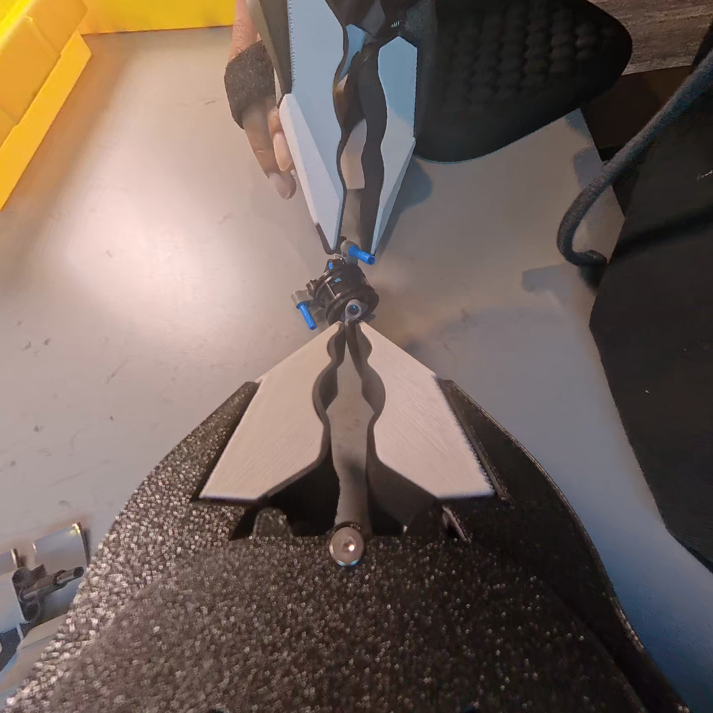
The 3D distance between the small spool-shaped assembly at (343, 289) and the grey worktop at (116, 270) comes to six inches.
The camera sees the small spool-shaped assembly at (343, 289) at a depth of six inches.
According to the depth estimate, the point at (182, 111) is ten inches from the camera.
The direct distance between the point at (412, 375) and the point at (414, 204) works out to six inches.
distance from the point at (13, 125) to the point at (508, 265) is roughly fourteen inches
